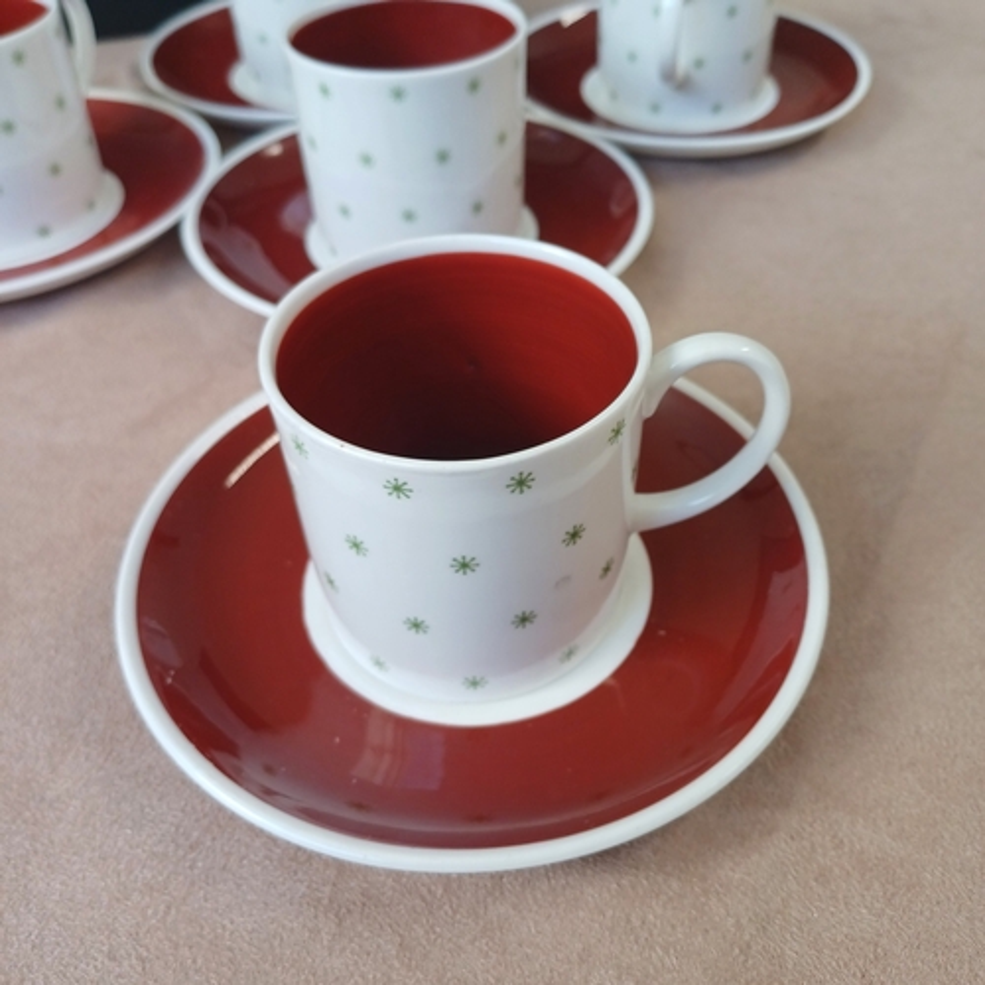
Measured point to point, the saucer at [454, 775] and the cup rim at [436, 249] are 9 cm apart.
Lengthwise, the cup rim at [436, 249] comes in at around 6 cm.
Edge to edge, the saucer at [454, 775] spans 12 cm.
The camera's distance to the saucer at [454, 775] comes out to 24 cm.
